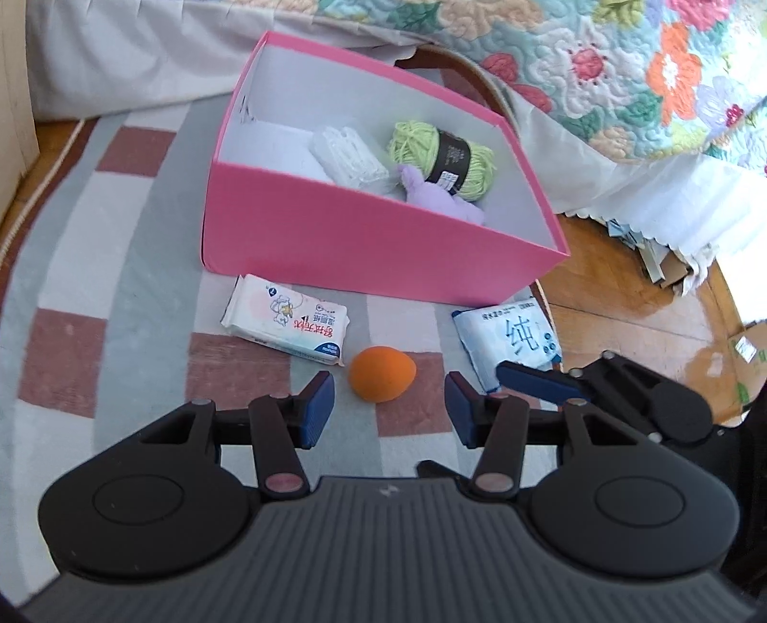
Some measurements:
- Hey, quick question: would the orange egg-shaped sponge be too wide for the gripper if the fingers open to 20 mm? True or false?
- True
- To bring the pink box near [278, 221] to the green yarn skein, is the motion to the right or to the left in the image?
- Right
- When the pink box near [278, 221] is moved to the orange egg-shaped sponge, is the motion up or down in the image?
- Down
